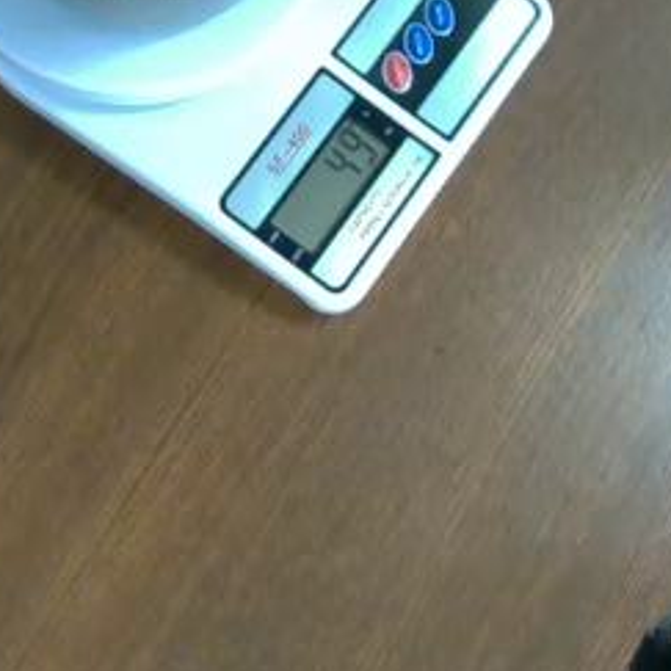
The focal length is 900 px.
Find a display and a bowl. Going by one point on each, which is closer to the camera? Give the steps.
Display: pixel (338, 178), depth ≈ 33.0 cm
Bowl: pixel (164, 1), depth ≈ 27.8 cm
Comparison: 27.8 < 33.0
Answer: bowl
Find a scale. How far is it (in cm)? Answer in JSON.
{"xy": [294, 114], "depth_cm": 33.0}
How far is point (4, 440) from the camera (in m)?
0.330
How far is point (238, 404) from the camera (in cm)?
33.2
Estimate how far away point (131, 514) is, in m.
0.325
